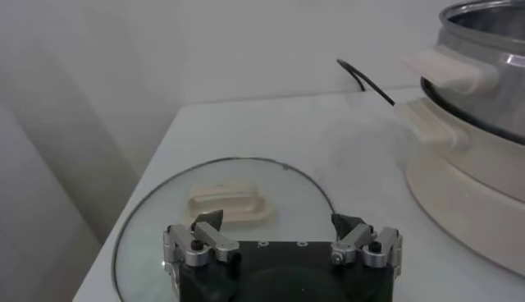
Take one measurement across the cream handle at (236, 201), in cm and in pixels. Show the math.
True size ≈ 10.4 cm
Edges: (186, 205), (269, 200)
Size in the image = √((269 − 186)² + (205 − 200)²) = 83 px
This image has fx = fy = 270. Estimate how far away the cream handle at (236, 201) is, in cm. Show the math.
Depth = focal length × true size / size in the image = 270 × 10.4 / 83 = 33.8 cm
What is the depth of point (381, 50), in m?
0.61
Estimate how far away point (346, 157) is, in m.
0.46
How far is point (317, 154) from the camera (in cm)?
47.7
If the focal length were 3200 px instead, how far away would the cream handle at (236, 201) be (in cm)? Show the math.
Depth = focal length × true size / size in the image = 3200 × 10.4 / 83 = 401.0 cm
